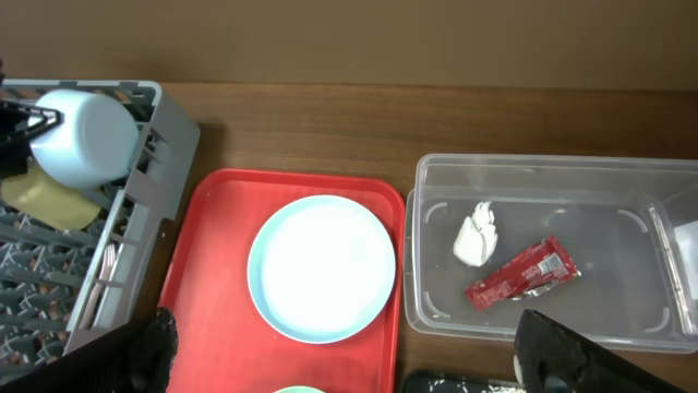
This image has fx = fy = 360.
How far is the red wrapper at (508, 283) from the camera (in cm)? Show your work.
Actual size ≈ 13.2 cm
Edges: (472, 302), (567, 254)
Size in the image = √((567 − 472)² + (302 − 254)²) = 106 px
Depth = focal length × actual size / size in the image = 360 × 13.2 / 106 = 44.8 cm
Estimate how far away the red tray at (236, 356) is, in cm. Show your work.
Actual size ≈ 30.1 cm
Edges: (166, 279), (400, 289)
Size in the image = √((400 − 166)² + (289 − 279)²) = 234 px
Depth = focal length × actual size / size in the image = 360 × 30.1 / 234 = 46.3 cm
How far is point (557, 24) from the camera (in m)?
0.436
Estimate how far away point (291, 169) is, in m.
0.523
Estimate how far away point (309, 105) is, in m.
0.567
